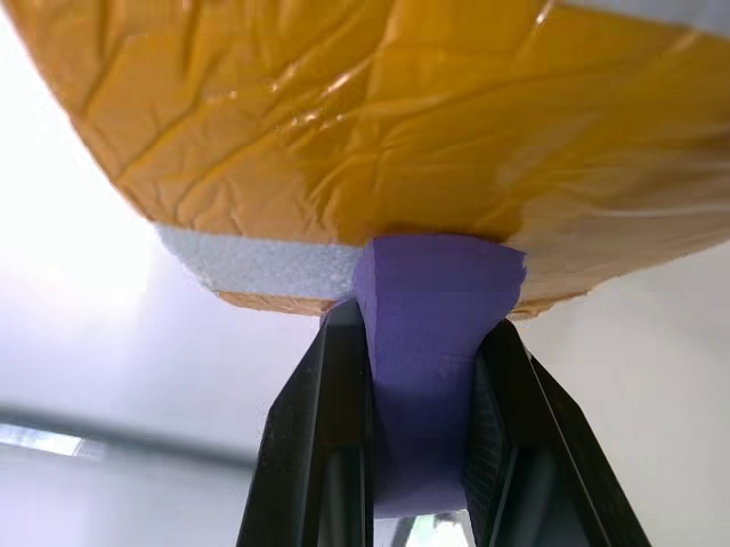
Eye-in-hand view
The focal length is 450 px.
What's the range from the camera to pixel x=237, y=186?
0.062 metres.
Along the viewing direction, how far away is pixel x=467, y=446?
0.074 metres.
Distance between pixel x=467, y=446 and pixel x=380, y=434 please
0.015 metres.
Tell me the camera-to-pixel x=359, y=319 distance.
0.078 metres.
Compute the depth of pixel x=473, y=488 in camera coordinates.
0.072 metres.
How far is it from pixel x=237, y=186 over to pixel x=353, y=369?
0.031 metres.
